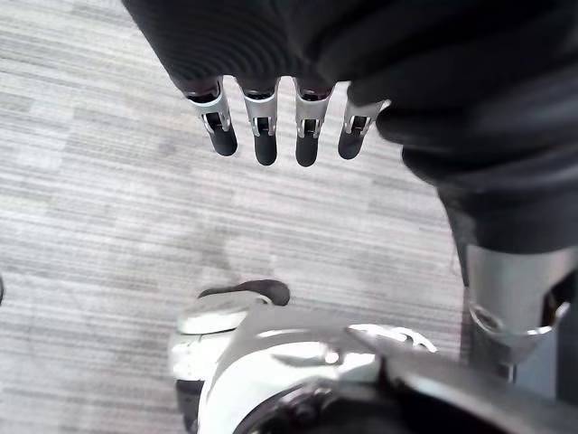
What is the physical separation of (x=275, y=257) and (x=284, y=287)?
0.07 metres

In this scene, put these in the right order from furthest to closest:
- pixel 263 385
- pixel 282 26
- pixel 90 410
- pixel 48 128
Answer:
pixel 48 128, pixel 90 410, pixel 263 385, pixel 282 26

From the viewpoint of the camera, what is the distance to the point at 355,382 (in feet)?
0.44

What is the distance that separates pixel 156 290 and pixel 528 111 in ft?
1.94

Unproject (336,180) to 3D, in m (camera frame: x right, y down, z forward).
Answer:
(0.091, -0.104, 0.643)

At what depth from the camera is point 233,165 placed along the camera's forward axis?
0.60 meters

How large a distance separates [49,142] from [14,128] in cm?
7.3

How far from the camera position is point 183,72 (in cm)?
8.3

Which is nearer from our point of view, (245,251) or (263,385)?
(263,385)

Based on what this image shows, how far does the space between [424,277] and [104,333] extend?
0.68 meters

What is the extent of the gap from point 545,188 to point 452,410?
0.10 metres

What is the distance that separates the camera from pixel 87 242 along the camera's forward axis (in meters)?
0.52

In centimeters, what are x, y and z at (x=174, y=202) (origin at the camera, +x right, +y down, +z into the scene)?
(-25.3, -4.4, 56.4)

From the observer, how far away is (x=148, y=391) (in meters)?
0.51

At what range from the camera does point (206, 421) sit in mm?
153

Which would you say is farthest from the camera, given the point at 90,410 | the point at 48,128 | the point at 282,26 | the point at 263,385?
the point at 48,128

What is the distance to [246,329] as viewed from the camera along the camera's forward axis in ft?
0.65

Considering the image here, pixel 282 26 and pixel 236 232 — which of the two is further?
pixel 236 232

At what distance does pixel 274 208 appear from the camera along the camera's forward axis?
0.61 meters

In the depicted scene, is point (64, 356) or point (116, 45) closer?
point (64, 356)

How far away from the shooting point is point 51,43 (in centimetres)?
56.2

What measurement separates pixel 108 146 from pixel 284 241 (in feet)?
1.34

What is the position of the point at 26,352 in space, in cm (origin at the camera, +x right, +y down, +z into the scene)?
(-48.2, 22.7, 47.7)
